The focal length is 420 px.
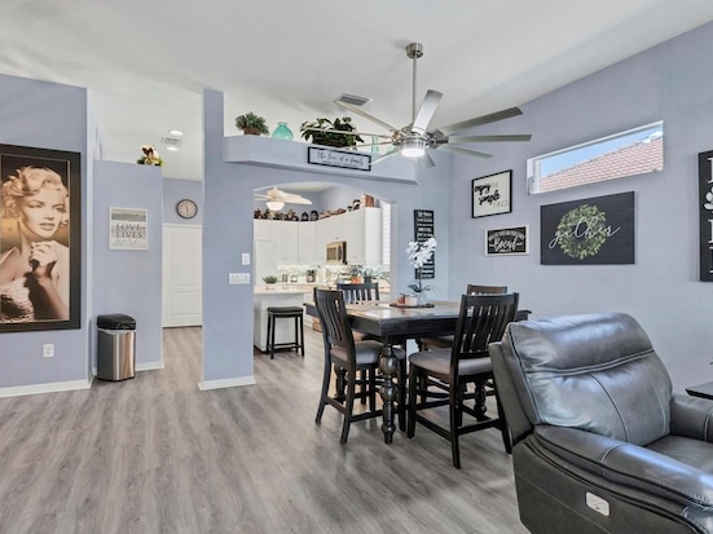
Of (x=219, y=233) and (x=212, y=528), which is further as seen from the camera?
(x=219, y=233)

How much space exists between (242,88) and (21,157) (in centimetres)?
211

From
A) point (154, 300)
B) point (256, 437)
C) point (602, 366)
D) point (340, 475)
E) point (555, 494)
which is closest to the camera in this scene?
point (555, 494)

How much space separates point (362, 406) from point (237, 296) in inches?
67.5

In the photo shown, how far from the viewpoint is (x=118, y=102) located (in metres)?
4.48

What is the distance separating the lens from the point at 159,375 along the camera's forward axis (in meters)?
4.65

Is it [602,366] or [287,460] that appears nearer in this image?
[602,366]

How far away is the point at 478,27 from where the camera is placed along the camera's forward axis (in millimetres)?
2996

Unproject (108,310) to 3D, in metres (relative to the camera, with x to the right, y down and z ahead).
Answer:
(-2.79, 0.49, 4.75)

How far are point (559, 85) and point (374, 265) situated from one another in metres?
4.04

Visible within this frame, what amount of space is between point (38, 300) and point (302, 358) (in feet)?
9.28

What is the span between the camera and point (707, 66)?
285cm

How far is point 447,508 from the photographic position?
210cm

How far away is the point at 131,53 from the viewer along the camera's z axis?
3.47m

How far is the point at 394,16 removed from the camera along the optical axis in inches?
114

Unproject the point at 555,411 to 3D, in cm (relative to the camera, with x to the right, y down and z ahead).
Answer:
(77, 56, 160)

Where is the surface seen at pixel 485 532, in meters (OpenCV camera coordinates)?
(0.60, 1.22, 1.92)

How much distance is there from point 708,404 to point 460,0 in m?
2.66

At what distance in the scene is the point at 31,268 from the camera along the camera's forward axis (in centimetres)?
394

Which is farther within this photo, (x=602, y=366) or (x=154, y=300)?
(x=154, y=300)

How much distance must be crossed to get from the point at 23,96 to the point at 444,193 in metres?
4.47

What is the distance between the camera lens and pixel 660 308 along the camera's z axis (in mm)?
3128

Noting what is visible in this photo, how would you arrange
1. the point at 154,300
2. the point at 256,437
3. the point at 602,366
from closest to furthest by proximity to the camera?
the point at 602,366, the point at 256,437, the point at 154,300
